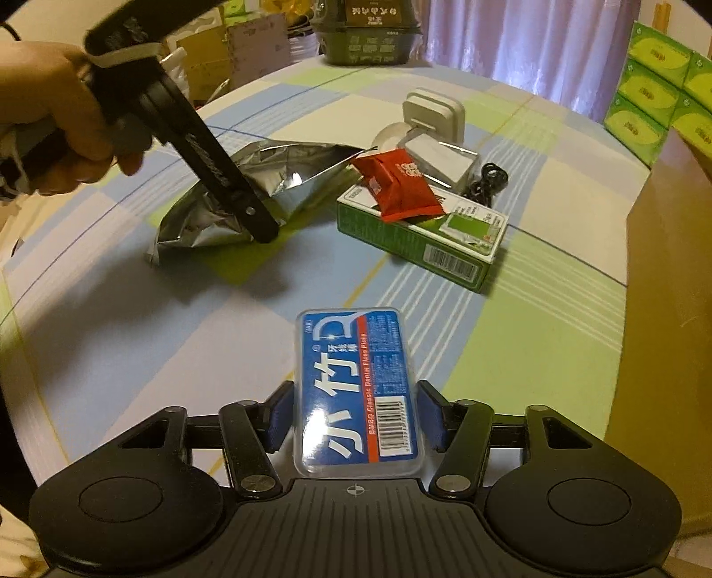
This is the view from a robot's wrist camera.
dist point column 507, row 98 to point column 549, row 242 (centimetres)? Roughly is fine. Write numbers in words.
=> thirty-six centimetres
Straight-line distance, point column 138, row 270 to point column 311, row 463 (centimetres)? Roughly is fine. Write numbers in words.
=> twenty-two centimetres
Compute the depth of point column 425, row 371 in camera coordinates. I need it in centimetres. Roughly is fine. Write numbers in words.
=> eighteen centimetres
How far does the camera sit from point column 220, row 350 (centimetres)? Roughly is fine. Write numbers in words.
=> nineteen centimetres
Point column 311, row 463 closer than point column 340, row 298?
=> yes
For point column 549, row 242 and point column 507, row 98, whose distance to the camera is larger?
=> point column 507, row 98
